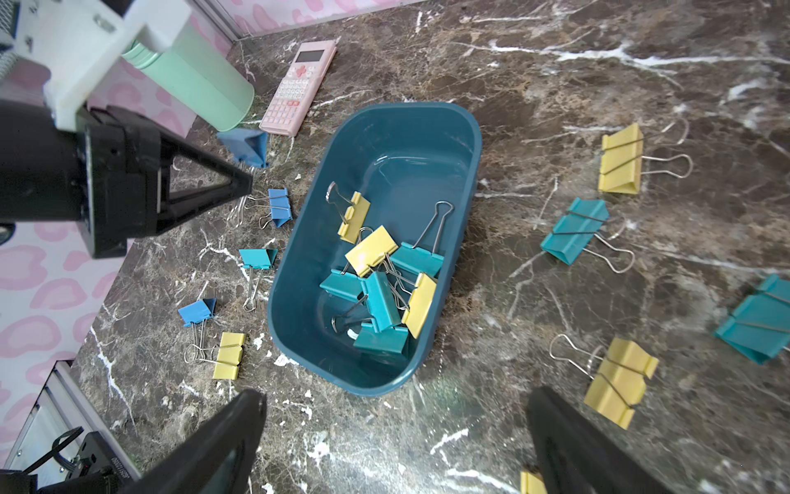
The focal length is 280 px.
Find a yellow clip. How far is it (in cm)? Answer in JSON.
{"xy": [368, 252], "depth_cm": 29.3}
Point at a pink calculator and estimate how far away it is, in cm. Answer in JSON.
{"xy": [297, 89], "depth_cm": 44.2}
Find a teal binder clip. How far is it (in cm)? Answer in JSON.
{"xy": [382, 307], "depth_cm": 26.4}
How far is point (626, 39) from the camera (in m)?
0.271
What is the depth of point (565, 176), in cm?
25.7
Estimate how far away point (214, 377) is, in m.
0.331
